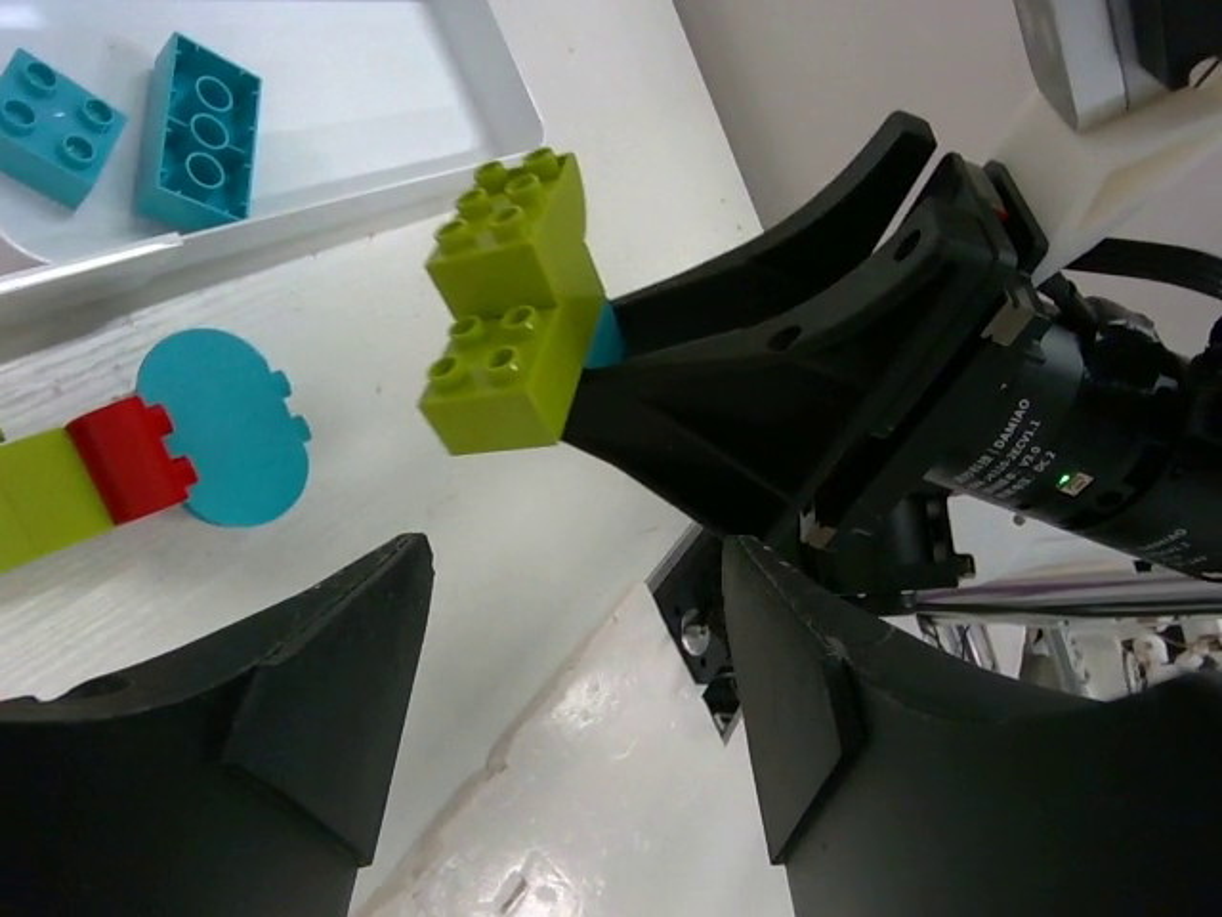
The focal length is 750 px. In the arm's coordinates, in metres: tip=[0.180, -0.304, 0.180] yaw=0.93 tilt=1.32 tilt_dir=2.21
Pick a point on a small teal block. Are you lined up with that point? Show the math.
Small teal block: at (222, 396)
Spot straight below the gripper: (224, 618)
Offset right in the image ≈ -0.030 m
Offset up in the image ≈ 0.061 m
Image right, in the arm's axes = (cos(yaw), sin(yaw)) = (cos(0.93), sin(0.93)) = (0.598, 0.802)
Image up, in the arm's axes = (-sin(yaw), cos(yaw)) = (-0.802, 0.598)
Move = offset right · image right + offset up · image up = -0.030 · (0.598, 0.802) + 0.061 · (-0.802, 0.598) = (-0.067, 0.012) m
Goal = tip + move = (0.180, -0.304) + (-0.067, 0.012) = (0.113, -0.292) m
Distance to move = √((-0.067)² + 0.012²) = 0.068 m
Lined up (within 0.02 m)? 0.068 ≥ 0.02, so no
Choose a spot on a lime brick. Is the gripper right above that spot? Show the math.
Lime brick: at (52, 507)
Spot straight below the gripper: (224, 618)
Offset right in the image ≈ -0.063 m
Offset up in the image ≈ 0.023 m
Image right, in the arm's axes = (cos(yaw), sin(yaw)) = (cos(0.93), sin(0.93)) = (0.598, 0.802)
Image up, in the arm's axes = (-sin(yaw), cos(yaw)) = (-0.802, 0.598)
Move = offset right · image right + offset up · image up = -0.063 · (0.598, 0.802) + 0.023 · (-0.802, 0.598) = (-0.056, -0.037) m
Goal = tip + move = (0.180, -0.304) + (-0.056, -0.037) = (0.124, -0.341) m
Distance to move = √((-0.056)² + (-0.037)²) = 0.067 m
Lined up (within 0.02 m)? 0.067 ≥ 0.02, so no
